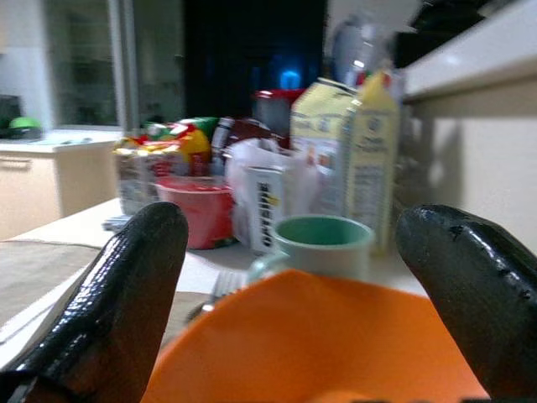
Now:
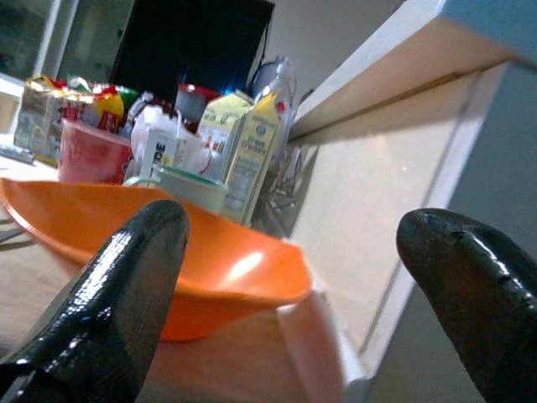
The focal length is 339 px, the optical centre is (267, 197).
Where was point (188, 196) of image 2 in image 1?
[329, 266]
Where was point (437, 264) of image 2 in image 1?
on the gripper
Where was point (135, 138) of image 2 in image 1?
[232, 181]
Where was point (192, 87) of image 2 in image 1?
[268, 92]
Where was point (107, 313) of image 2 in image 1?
on the gripper
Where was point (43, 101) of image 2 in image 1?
[133, 164]
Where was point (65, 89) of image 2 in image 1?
[148, 143]
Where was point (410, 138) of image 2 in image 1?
out of view
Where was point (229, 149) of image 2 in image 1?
[342, 162]
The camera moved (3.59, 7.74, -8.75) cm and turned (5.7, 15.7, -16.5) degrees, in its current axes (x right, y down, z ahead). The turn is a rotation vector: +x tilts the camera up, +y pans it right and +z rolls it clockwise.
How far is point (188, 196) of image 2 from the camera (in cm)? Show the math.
Match in image 1: (329, 266)
Lens distortion: small
Without the rotation = (329, 266) rotated by (-5.7, -15.7, 16.5) degrees = (209, 303)
Disparity in y = 303 - 196 = 107 px
Pixels from centre = 303 - 197 = 106 px
Depth = (focal length · move down - pixels from centre · move ahead) / disparity = (339 · 7.74 - 106 · (-8.75)) / 107 = (2623.86 - (-927.5)) / 107 = 3551.36 / 107 = 33.2 cm
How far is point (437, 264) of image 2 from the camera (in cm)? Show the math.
Match in image 1: it moves with the camera, so can't triangulate
Depth ≈ 8.6 cm
